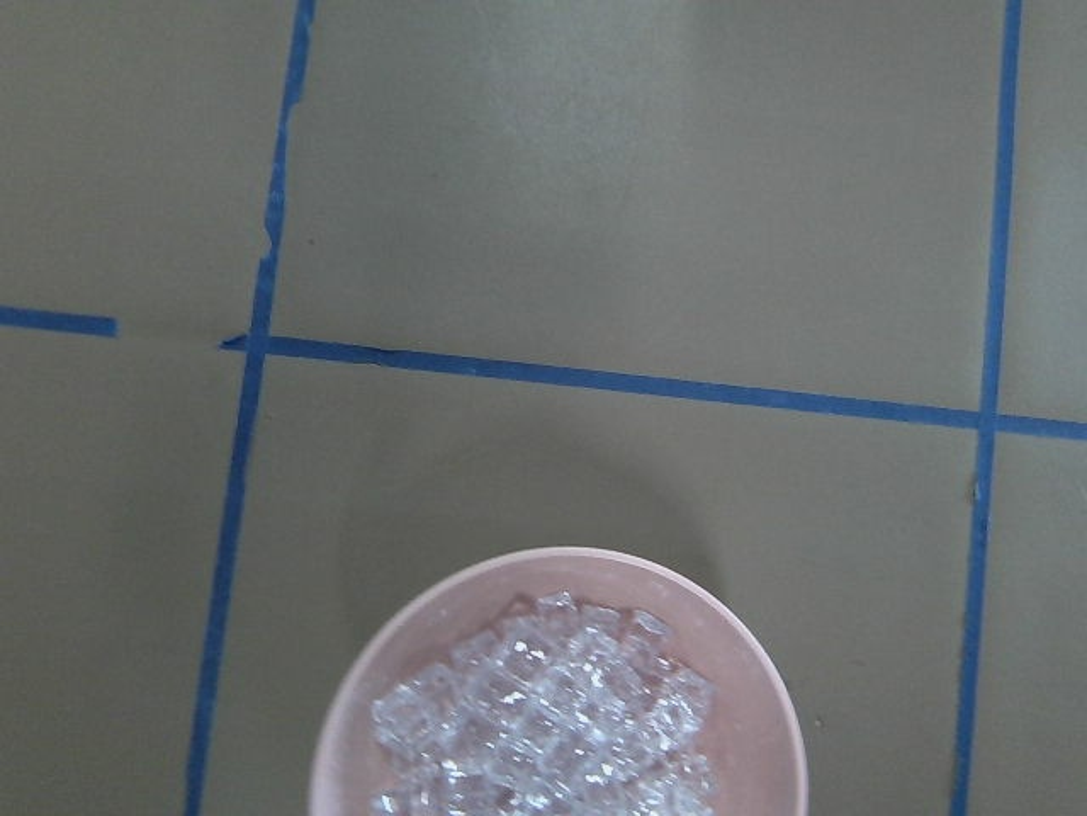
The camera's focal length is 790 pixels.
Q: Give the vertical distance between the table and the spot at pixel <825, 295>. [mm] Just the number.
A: 0
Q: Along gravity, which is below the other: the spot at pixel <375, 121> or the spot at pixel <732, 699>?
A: spot at pixel <375, 121>
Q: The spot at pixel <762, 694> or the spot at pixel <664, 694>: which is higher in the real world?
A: spot at pixel <762, 694>
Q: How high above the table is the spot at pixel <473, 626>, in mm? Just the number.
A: 25
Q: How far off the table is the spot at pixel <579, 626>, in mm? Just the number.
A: 33
